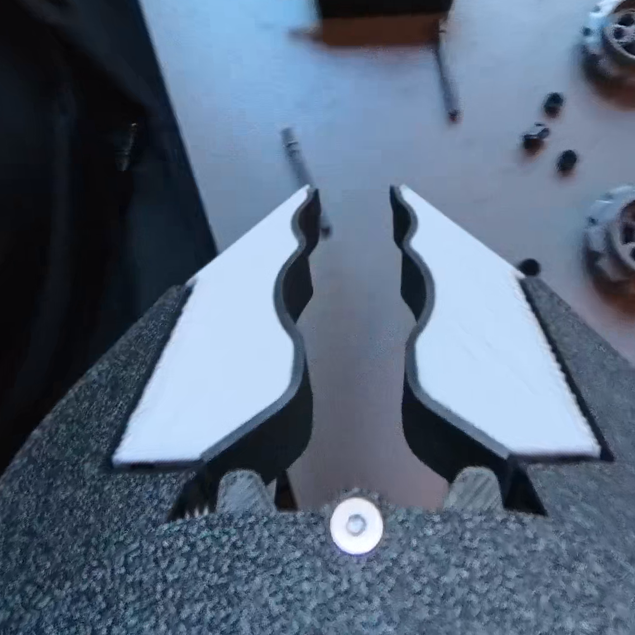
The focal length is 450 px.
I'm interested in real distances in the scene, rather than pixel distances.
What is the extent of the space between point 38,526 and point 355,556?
0.039m

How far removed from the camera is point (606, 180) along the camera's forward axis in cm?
15.5

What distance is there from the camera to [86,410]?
76 mm

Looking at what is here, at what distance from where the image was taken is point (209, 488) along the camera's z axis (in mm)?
71

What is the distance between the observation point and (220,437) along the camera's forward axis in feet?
0.233

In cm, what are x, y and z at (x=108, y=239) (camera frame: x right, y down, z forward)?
(-11.4, -4.7, 26.0)

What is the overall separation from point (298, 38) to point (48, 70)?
16.2 cm

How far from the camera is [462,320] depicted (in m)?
0.085

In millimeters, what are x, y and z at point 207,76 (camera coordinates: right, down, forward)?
(-45, -101, 177)

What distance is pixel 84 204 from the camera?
24.6 centimetres

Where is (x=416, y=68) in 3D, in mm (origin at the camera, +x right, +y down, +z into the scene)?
(41, -103, 166)

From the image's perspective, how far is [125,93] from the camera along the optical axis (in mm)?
266

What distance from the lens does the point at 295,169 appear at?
0.557 feet

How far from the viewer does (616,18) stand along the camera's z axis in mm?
146

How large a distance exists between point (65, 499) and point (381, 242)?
124mm
